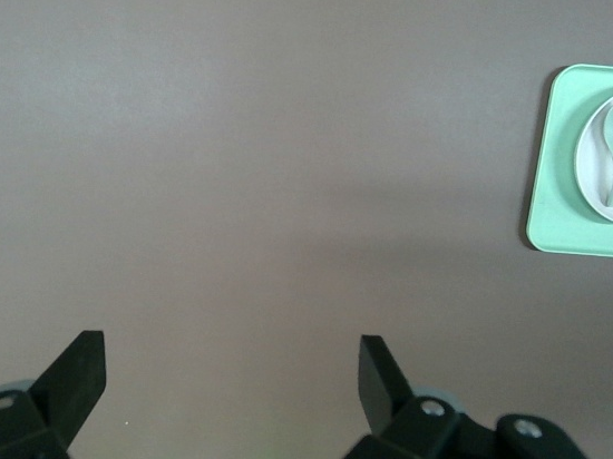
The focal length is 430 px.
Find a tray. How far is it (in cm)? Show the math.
Position in the image: (564, 225)
Edge pixels: (570, 67), (570, 252)
Span in pixels = 252 - 67 = 185 px
True span: about 26.4 cm
Depth = focal length * true span / span in pixels = 430 * 26.4 / 185 = 61.4 cm
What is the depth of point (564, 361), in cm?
65.6
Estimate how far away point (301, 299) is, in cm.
64.0
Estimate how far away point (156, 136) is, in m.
0.607
